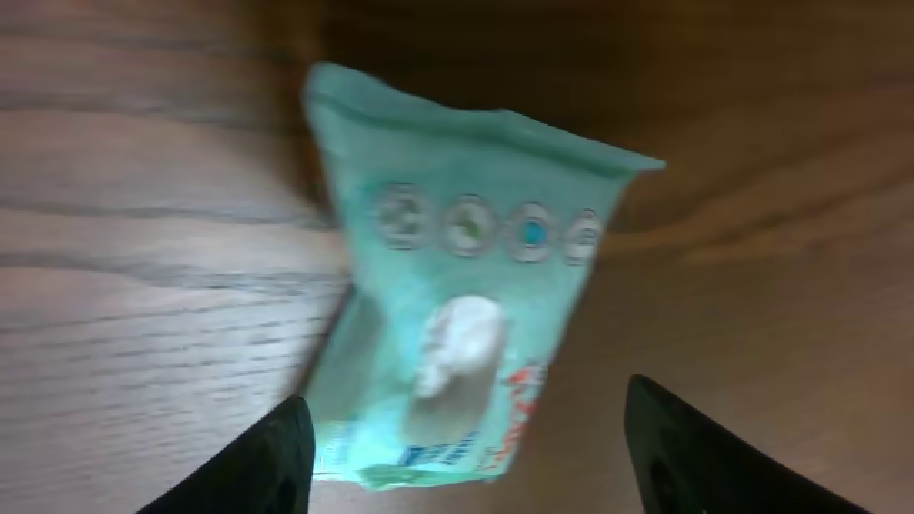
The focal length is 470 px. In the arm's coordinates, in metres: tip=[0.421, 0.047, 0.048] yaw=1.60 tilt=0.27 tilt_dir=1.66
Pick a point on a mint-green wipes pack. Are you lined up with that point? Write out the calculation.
Mint-green wipes pack: pixel (457, 314)
Going straight down, the gripper lands at: (432, 371)
Error right in the image ≈ 0.006 m
Error up in the image ≈ 0.016 m
Image right, in the arm's axes = (cos(yaw), sin(yaw)) = (cos(1.60), sin(1.60)) = (-0.029, 1.000)
Image up, in the arm's axes = (-sin(yaw), cos(yaw)) = (-1.000, -0.029)
Move = error right × image right + error up × image up = 0.006 × (-0.029, 1.000) + 0.016 × (-1.000, -0.029) = (-0.016, 0.006) m
Target = tip + move = (0.421, 0.047) + (-0.016, 0.006) = (0.405, 0.053) m
Length of the move = √((-0.016)² + 0.006²) = 0.017 m
Lined up (within 0.02 m)? 0.017 < 0.02, so yes
